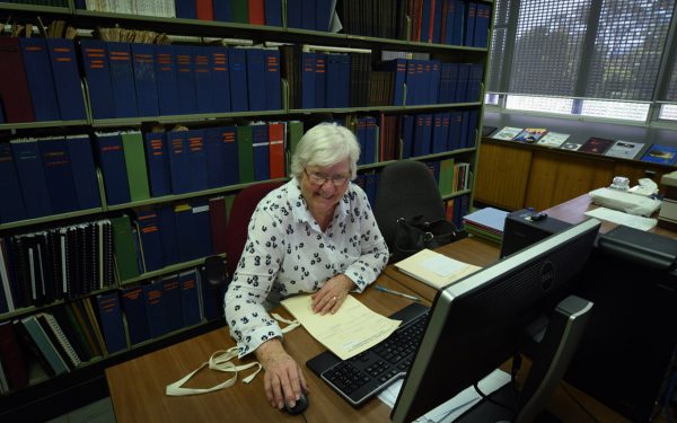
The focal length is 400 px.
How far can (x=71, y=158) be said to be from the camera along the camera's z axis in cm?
178

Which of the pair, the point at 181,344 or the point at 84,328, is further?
the point at 84,328

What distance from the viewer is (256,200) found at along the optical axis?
1.74 meters

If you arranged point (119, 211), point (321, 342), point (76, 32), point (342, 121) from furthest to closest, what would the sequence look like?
point (342, 121), point (119, 211), point (76, 32), point (321, 342)

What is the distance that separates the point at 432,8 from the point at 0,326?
311cm

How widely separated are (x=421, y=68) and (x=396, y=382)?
8.18ft

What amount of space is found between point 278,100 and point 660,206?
202 cm

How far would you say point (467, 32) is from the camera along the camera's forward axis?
319 cm

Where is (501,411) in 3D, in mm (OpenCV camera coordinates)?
(366, 448, 907)

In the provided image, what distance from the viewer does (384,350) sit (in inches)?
42.1

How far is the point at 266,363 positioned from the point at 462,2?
3.08 m

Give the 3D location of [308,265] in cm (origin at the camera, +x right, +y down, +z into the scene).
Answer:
(-10, 19, 142)

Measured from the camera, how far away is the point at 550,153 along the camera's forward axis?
3998 mm

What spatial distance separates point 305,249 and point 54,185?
3.94 feet

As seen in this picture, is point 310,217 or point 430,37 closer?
point 310,217

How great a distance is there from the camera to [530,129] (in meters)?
4.35

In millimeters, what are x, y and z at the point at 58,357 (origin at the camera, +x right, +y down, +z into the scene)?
(-1341, 696, 1932)

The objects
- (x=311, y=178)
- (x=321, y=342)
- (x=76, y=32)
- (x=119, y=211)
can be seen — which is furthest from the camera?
(x=119, y=211)

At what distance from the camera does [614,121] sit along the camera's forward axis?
153 inches

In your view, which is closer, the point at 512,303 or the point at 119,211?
the point at 512,303

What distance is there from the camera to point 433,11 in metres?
2.90

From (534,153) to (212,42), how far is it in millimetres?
3337

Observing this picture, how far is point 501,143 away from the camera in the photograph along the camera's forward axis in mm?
4363
